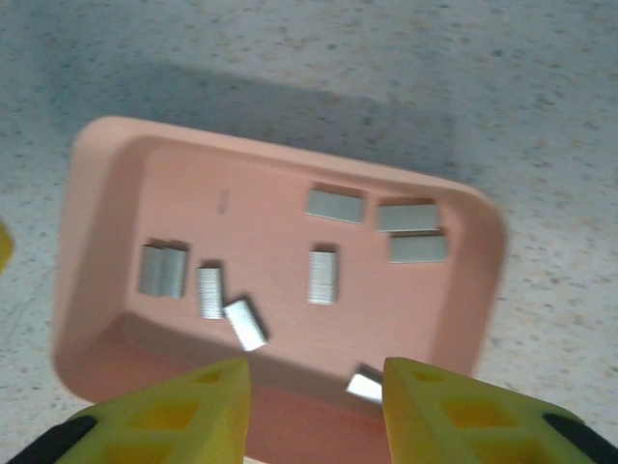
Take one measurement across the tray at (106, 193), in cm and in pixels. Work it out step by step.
Real span ≈ 19.0 cm
Edge pixels: (57, 261), (481, 345)
Span in pixels = sqrt((481 - 57)^2 + (345 - 261)^2) = 432 px
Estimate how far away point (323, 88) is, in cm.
18.1
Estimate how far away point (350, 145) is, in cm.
18.2
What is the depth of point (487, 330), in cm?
13.7
